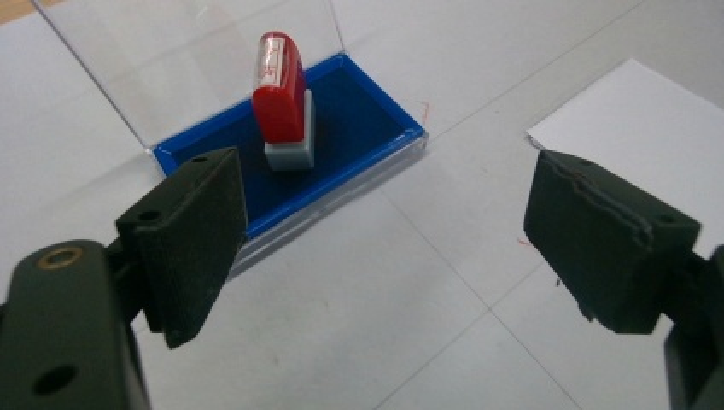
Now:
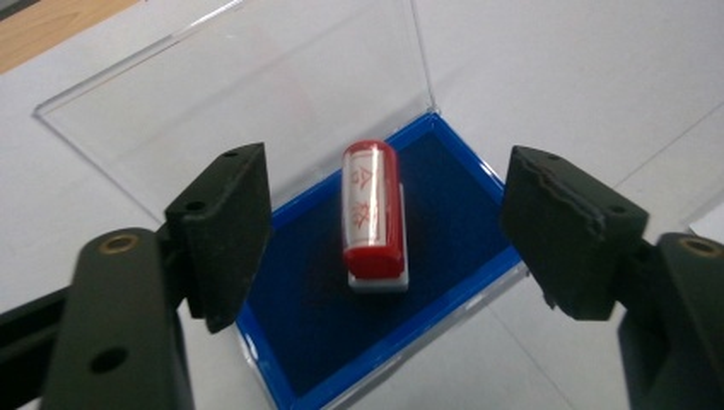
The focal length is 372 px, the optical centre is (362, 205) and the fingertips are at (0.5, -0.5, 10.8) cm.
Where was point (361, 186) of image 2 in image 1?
[266, 56]
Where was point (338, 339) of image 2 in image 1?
[255, 200]
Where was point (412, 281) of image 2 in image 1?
[316, 161]
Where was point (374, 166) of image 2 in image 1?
[278, 46]
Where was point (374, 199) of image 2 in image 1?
[275, 62]
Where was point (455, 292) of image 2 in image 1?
[349, 166]
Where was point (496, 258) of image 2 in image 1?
[382, 145]
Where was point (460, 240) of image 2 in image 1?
[357, 135]
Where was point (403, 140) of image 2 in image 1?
[317, 72]
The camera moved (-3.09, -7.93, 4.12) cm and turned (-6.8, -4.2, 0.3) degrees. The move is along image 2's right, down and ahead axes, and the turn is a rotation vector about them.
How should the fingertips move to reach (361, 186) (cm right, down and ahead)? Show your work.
In image 1: (266, 56)
Lens distortion: small
Corrected for the turn = (266, 56) rotated by (6.8, 4.2, -0.3) degrees = (289, 5)
Parallax in y = 5 - 186 = -181 px
Pixels from centre = 5 - 205 = -200 px
Depth = (focal length × move down - pixels from centre × move ahead) / parallax = (372 × (-7.93) - (-200) × 4.12) / (-181) = (-2949.96 - (-824)) / (-181) = -2125.96 / (-181) = 11.7 cm
Right of the camera = (x - centre x) × depth / focal length = (361 - 362) × 11.7 / 372 = 0.0 cm
Down from the camera = (y - centre y) × depth / focal length = (186 - 205) × 11.7 / 372 = -0.6 cm
From the fingertips = (right, down, depth) - fingertips = (0.0, -0.6, 11.7) - (0.5, -0.5, 10.8) = (-0.5, -0.1, 0.9) cm
Would the fingertips close on that exact spot? maybe
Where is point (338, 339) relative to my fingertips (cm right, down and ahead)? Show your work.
In image 1: (255, 200)
Lens distortion: small
Corrected for the turn = (255, 200) rotated by (6.8, 4.2, -0.3) degrees = (283, 157)
Parallax in y = 157 - 339 = -182 px
Pixels from centre = 157 - 205 = -48 px
Depth = (focal length × move down - pixels from centre × move ahead) / parallax = (372 × (-7.93) - (-48) × 4.12) / (-182) = (-2949.96 - (-197.76)) / (-182) = -2752.2 / (-182) = 15.1 cm
Right of the camera = (x - centre x) × depth / focal length = (338 - 362) × 15.1 / 372 = -1.0 cm
Down from the camera = (y - centre y) × depth / focal length = (339 - 205) × 15.1 / 372 = 5.4 cm
From the fingertips = (right, down, depth) - fingertips = (-1.0, 5.4, 15.1) - (0.5, -0.5, 10.8) = (-1.5, 5.9, 4.3) cm
Would the fingertips close on that exact spot? no
